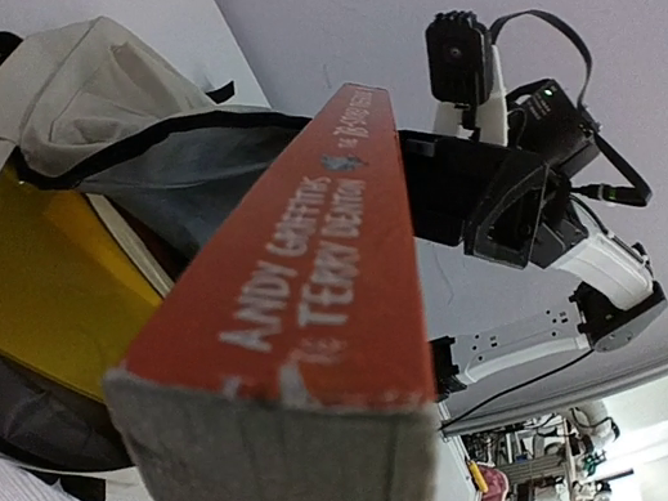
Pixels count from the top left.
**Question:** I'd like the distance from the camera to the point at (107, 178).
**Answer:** Looks like 23.9 centimetres.

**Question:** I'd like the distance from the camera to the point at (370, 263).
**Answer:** Looks like 6.3 centimetres.

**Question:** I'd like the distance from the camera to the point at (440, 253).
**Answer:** Looks like 77.6 centimetres.

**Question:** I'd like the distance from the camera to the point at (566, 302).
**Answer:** Looks like 54.0 centimetres.

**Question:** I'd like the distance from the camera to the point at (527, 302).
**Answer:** Looks like 74.6 centimetres.

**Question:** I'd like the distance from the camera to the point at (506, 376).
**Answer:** Looks like 79.7 centimetres.

